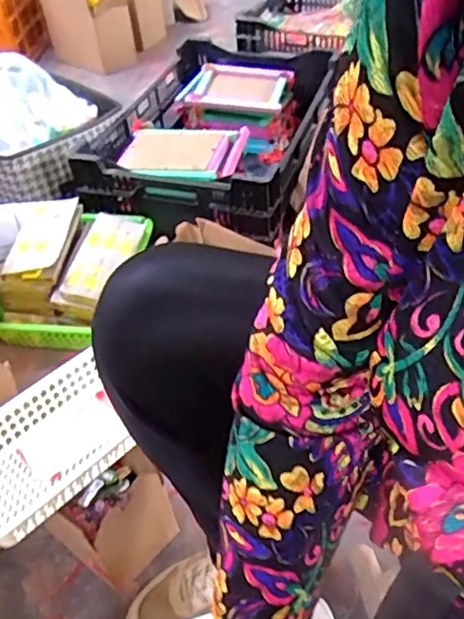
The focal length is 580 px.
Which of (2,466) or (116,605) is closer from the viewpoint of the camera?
(2,466)

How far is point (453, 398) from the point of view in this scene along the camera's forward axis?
223 millimetres

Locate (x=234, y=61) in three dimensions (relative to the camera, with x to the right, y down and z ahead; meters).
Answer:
(0.011, -0.608, 1.521)

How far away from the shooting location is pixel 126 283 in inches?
16.67

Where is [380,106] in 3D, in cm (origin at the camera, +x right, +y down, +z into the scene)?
(5.7, -7.6, 22.6)

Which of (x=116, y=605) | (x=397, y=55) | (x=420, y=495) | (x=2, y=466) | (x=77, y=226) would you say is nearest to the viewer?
(x=397, y=55)

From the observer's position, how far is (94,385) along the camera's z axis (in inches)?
28.00

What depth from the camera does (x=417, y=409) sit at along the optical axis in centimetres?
24.1

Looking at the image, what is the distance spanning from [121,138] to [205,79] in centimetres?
31.5

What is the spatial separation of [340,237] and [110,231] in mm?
892

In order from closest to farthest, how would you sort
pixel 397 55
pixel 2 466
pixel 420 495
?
pixel 397 55, pixel 420 495, pixel 2 466

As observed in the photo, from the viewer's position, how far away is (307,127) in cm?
126.1

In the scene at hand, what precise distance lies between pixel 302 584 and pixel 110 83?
1797 millimetres

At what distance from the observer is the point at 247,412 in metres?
0.352

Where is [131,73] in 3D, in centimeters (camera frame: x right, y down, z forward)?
(-30.7, -72.6, 193.3)

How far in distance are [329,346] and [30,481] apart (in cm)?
44.3

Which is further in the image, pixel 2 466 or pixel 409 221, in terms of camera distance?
pixel 2 466

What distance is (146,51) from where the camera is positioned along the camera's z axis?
6.882 ft

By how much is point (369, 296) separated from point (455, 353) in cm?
6.1

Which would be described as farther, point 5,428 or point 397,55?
point 5,428

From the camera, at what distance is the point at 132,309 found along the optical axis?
1.394ft

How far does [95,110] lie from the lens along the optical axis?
4.376ft

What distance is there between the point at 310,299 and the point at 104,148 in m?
1.086
